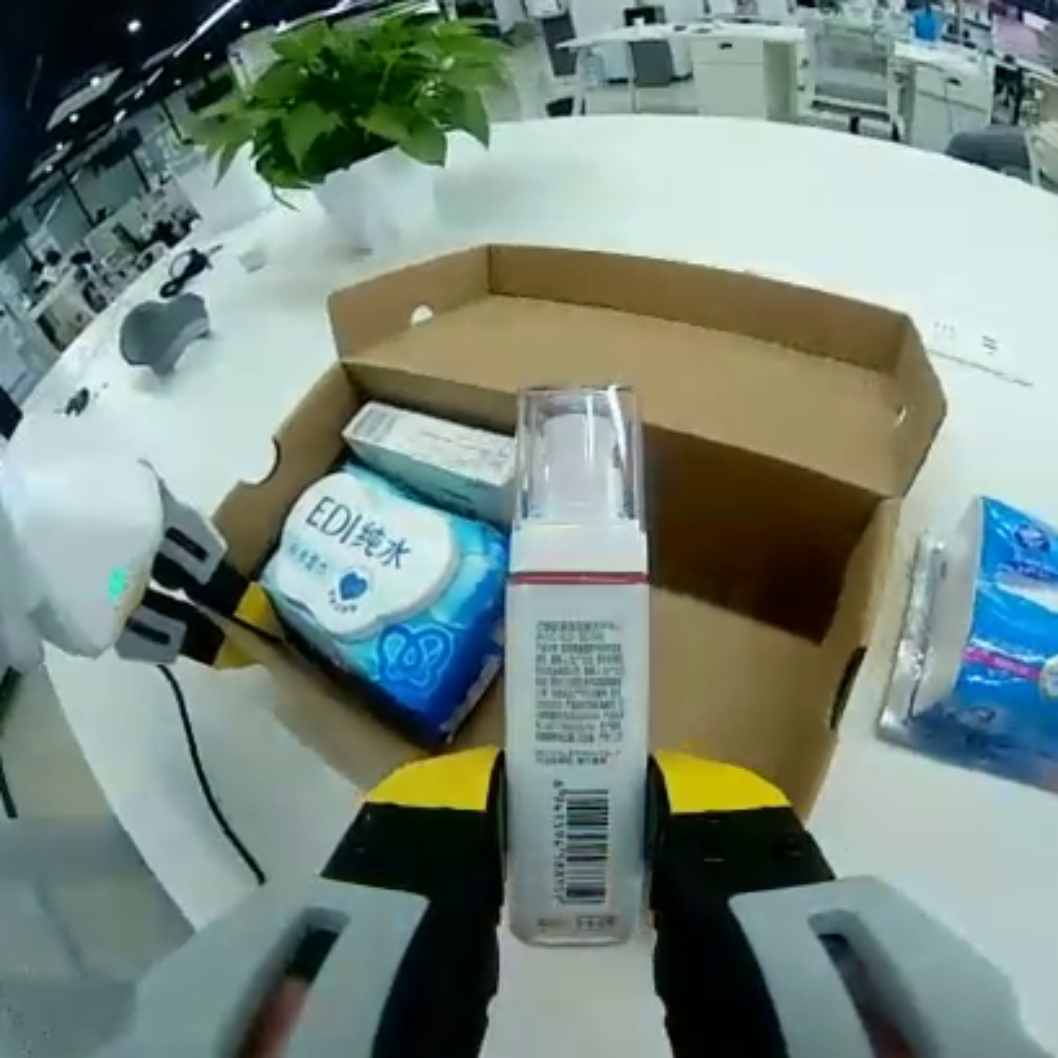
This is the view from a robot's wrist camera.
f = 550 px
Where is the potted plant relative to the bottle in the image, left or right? Left
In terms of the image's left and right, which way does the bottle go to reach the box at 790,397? Right
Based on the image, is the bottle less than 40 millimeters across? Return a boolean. True
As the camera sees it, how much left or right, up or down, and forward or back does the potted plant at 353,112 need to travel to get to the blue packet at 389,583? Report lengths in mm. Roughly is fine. Right: 144 millimeters, down: 449 millimeters, back: 207 millimeters
